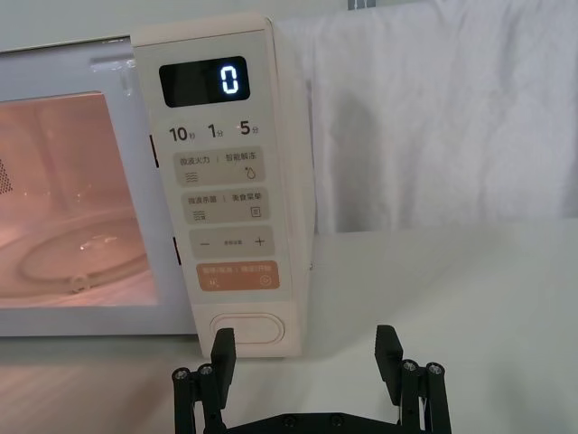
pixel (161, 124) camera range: 217 mm
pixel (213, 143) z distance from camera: 219 mm
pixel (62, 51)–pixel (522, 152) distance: 589 mm
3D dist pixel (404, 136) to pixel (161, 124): 417 mm
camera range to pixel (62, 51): 208 mm
